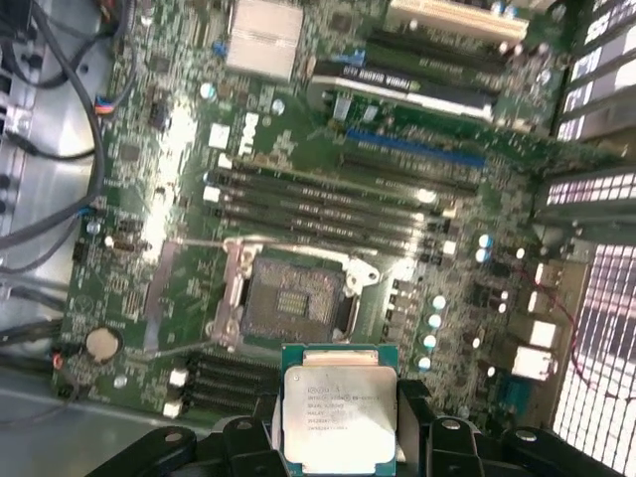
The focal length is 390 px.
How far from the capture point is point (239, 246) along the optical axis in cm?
24.8

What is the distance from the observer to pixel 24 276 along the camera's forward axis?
0.266 m

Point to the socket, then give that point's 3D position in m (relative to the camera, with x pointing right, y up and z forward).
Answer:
(292, 298), at (-0.016, -0.036, 0.256)

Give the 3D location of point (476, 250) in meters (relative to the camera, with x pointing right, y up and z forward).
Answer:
(0.104, -0.005, 0.257)

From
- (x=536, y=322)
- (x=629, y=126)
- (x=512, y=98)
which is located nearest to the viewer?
(x=629, y=126)

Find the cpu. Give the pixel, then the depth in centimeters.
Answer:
(341, 410), 14.4 centimeters

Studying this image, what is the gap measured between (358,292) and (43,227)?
0.184 m

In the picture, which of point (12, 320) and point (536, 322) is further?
point (12, 320)

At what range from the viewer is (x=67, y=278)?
267mm

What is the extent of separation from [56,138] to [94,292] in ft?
0.350

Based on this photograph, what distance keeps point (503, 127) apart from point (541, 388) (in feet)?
0.543

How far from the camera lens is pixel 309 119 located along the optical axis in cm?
25.3

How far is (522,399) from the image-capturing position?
0.256m

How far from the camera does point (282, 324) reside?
0.256 meters

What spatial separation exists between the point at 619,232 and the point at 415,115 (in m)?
0.128

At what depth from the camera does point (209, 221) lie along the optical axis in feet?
0.833

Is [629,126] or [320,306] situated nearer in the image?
[629,126]

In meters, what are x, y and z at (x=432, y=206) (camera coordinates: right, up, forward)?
(0.075, 0.024, 0.255)

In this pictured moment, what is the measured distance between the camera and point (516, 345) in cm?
23.8
